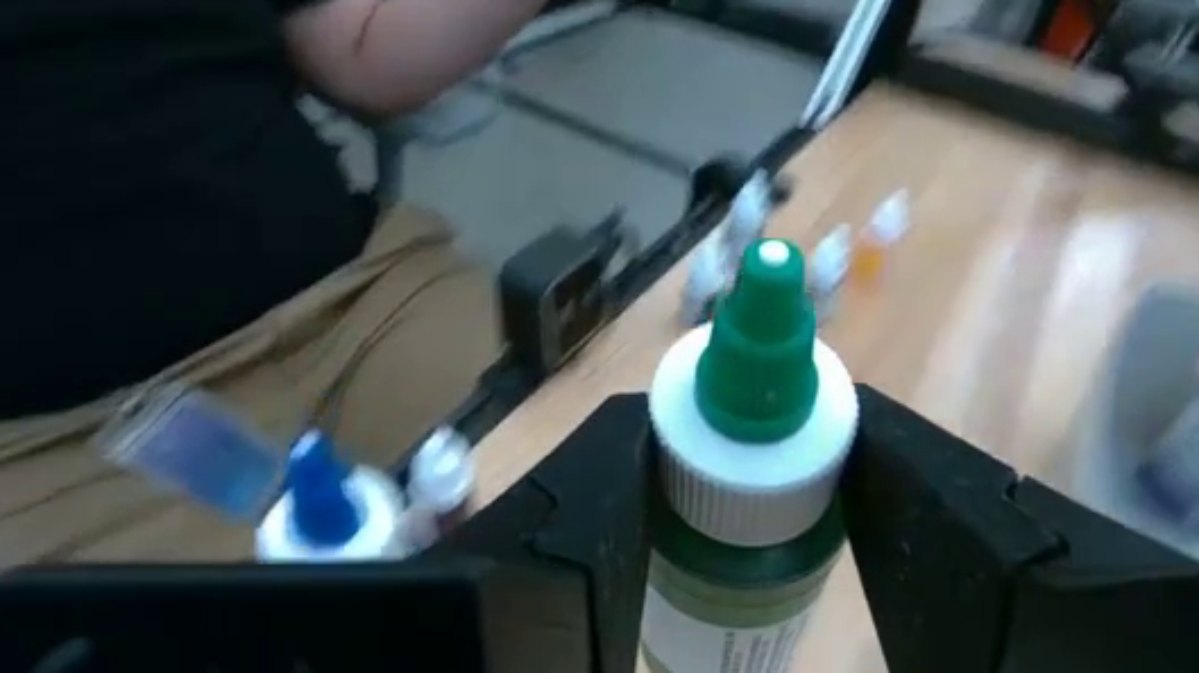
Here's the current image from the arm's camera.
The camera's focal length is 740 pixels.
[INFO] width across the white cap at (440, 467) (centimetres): 2.0
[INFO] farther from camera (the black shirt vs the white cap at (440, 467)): black shirt
